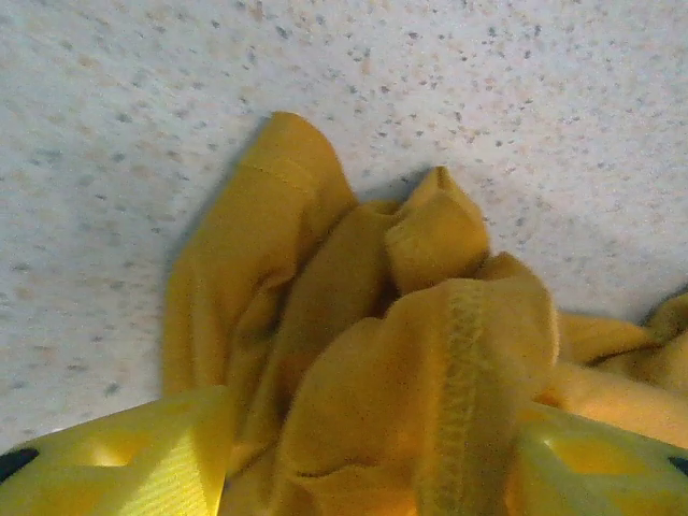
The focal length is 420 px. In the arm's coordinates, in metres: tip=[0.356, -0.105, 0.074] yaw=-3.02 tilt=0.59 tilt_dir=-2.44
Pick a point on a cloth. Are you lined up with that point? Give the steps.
Cloth: pixel (383, 349)
Spot straight below the gripper: (349, 411)
Offset right in the image ≈ 0.004 m
Offset up in the image ≈ 0.016 m
Image right, in the arm's axes = (cos(yaw), sin(yaw)) = (cos(-3.02), sin(-3.02)) = (-0.993, -0.121)
Image up, in the arm's axes = (-sin(yaw), cos(yaw)) = (0.121, -0.993)
Move = offset right × image right + offset up × image up = 0.004 × (-0.993, -0.121) + 0.016 × (0.121, -0.993) = (-0.002, -0.016) m
Goal = tip + move = (0.356, -0.105) + (-0.002, -0.016) = (0.354, -0.121) m
Length of the move = √((-0.002)² + (-0.016)²) = 0.016 m
Lined up (within 0.02 m)? 0.016 < 0.02, so yes
